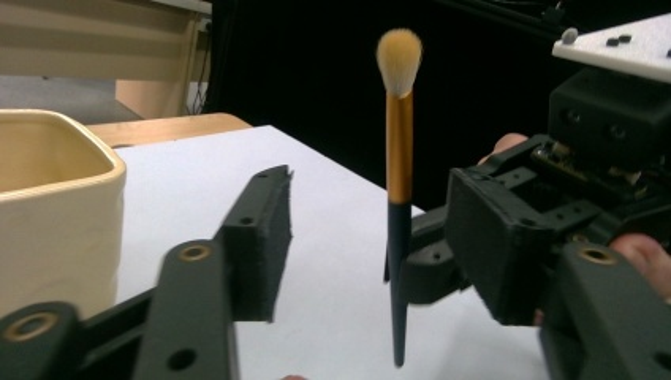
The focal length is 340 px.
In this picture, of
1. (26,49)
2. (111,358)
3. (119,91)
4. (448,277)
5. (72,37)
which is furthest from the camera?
(119,91)

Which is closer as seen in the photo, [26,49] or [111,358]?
[111,358]

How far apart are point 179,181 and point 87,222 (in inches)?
8.76

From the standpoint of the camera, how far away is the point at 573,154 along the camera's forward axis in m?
0.162

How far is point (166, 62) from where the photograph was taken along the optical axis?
169.0 cm

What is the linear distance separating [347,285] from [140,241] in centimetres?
18.6

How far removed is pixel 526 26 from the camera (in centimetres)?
97.2

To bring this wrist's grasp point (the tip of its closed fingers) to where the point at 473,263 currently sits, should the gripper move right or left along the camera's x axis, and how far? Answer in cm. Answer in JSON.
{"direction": "right", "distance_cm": 2.6}

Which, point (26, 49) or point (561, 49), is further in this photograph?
point (26, 49)

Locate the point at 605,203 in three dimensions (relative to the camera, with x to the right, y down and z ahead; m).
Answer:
(0.114, 0.006, 0.143)

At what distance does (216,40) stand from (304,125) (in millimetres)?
511

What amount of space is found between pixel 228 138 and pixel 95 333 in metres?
0.475

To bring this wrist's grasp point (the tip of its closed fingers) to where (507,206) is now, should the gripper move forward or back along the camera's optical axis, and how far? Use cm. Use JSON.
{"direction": "back", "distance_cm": 3.1}

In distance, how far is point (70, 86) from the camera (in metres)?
2.059

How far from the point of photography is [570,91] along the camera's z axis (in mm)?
150

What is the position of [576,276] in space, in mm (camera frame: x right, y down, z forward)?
(45, 16, 63)

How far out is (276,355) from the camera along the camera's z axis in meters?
0.240

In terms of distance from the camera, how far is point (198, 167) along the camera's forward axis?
0.419 meters

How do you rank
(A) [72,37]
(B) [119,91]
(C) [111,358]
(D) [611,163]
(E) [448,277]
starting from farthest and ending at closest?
(B) [119,91], (A) [72,37], (D) [611,163], (E) [448,277], (C) [111,358]

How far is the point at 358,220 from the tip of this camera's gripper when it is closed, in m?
0.322

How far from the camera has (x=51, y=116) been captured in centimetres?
19.6

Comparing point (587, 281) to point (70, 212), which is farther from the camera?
point (70, 212)

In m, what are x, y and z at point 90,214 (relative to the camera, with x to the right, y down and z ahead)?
(-0.118, 0.012, 0.165)

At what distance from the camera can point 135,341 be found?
2.41 inches

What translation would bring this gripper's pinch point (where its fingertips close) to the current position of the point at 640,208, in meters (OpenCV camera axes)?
(0.110, 0.005, 0.022)

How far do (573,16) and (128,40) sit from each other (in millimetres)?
1664
